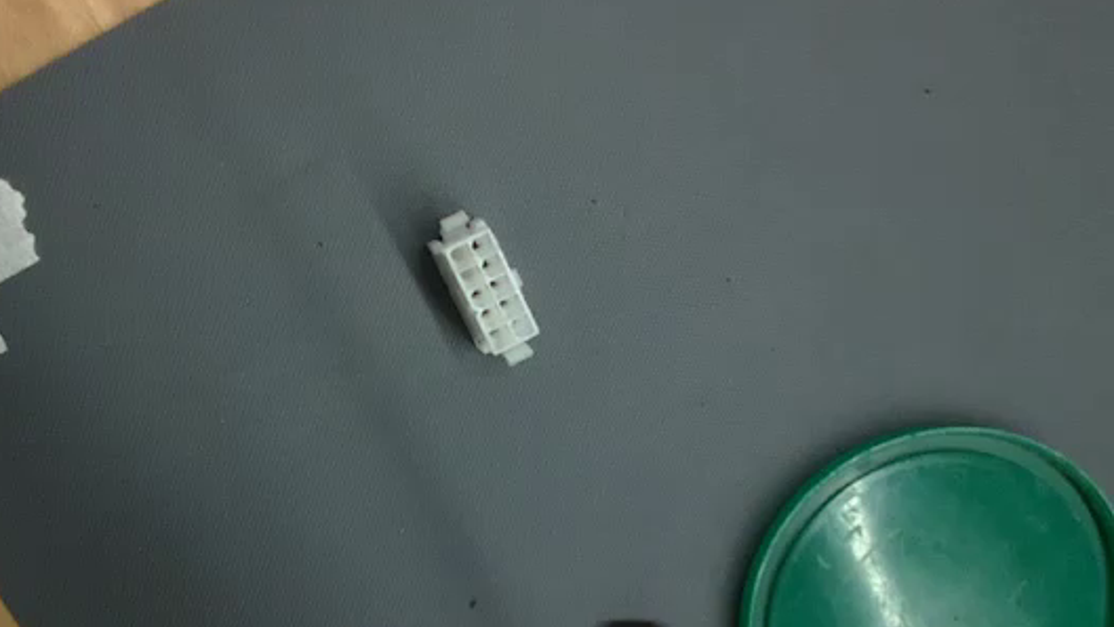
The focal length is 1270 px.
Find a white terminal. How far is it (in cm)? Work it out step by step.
Location: (485, 282)
Edges: (450, 215), (521, 358)
Size in pixels = sqrt((521 - 450)^2 + (358 - 215)^2) = 160 px
True size ≈ 3.3 cm
Depth = focal length * true size / size in pixels = 1270 * 3.3 / 160 = 26.2 cm
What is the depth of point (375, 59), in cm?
25.2
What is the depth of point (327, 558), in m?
0.264
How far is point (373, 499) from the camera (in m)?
0.263
